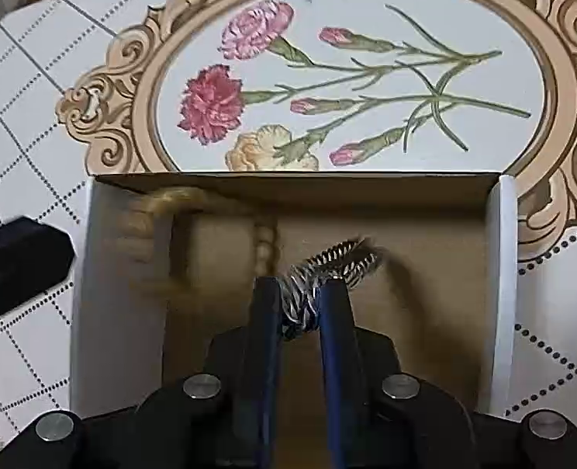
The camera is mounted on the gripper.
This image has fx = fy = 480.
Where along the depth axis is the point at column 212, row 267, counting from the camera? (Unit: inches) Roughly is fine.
Approximately 10 inches

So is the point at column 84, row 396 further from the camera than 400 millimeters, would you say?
Nope

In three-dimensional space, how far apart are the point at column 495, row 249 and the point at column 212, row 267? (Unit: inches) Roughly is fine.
Approximately 6 inches

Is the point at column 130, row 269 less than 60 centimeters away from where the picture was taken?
Yep

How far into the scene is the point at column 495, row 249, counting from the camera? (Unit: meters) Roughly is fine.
Approximately 0.15 meters

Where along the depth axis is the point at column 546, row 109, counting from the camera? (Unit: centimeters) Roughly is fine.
Approximately 20 centimeters

